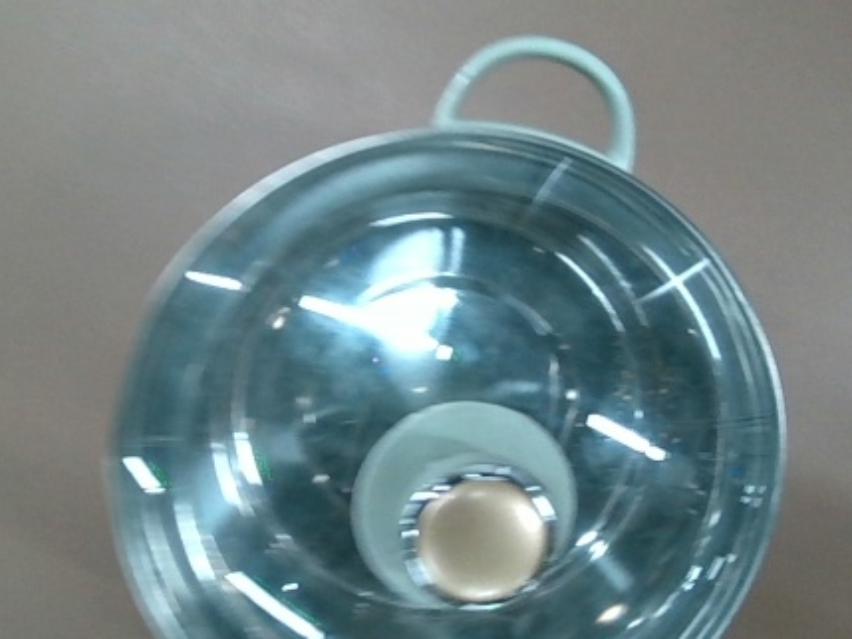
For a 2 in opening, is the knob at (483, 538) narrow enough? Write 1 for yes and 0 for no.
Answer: 1
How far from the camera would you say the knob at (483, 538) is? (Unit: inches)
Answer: Estimated at 8.4 in.
